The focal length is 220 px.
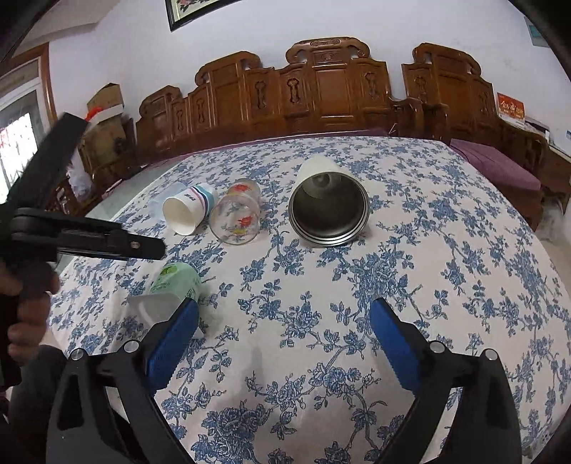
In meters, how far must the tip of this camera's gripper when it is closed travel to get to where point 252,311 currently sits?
0.088

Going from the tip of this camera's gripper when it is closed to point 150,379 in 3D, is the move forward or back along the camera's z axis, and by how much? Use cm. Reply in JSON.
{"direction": "back", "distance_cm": 7.0}

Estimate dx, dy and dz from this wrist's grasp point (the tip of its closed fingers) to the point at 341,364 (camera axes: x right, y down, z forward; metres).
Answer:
(0.044, 0.061, 0.020)

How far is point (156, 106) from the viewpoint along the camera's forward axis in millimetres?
1402

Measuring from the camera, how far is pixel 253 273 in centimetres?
24.5

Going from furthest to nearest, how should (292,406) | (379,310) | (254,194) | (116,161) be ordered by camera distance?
(116,161), (254,194), (292,406), (379,310)

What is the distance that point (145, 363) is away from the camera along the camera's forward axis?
0.062 meters

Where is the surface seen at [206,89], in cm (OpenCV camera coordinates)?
(-57.0, -110.8, 125.7)

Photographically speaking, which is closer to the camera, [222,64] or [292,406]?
[292,406]

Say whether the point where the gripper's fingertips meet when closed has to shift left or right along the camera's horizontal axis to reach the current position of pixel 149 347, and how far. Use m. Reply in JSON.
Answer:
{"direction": "left", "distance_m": 0.056}

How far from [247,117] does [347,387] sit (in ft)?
4.999

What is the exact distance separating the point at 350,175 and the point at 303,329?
0.157m

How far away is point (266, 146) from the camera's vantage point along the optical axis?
690mm

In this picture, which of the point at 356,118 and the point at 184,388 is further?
the point at 356,118

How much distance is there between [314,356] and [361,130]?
4.199ft

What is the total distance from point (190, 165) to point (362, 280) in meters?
0.710

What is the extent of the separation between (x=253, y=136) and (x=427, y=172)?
1223 mm

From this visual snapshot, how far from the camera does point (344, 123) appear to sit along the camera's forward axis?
115.3 centimetres

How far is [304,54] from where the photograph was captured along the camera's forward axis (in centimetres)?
100.4

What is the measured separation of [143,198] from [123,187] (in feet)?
1.276

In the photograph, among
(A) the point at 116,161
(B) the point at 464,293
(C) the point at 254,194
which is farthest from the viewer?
(A) the point at 116,161

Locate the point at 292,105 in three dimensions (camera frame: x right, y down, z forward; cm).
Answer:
(4.7, -84.7, 119.2)

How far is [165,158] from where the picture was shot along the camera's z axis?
161.3cm

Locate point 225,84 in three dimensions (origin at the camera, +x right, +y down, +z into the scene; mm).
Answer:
(-412, -1093, 1214)

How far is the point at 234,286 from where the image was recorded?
0.235 metres

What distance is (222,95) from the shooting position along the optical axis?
126.2cm

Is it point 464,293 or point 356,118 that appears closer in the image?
point 464,293
